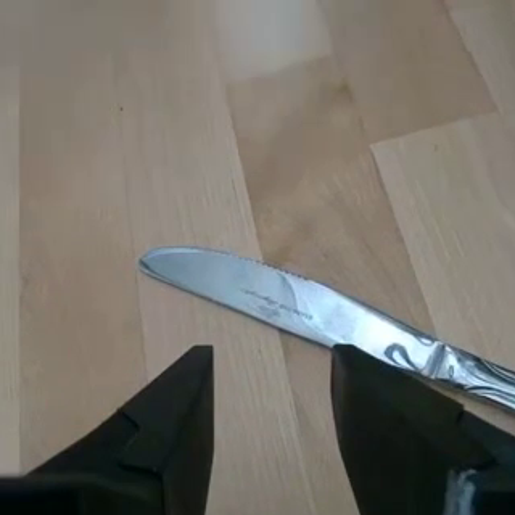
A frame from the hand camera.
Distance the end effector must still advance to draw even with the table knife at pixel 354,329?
The table knife at pixel 354,329: 5.2 centimetres.
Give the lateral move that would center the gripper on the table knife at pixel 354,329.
About 3.0 centimetres to the right, I think.
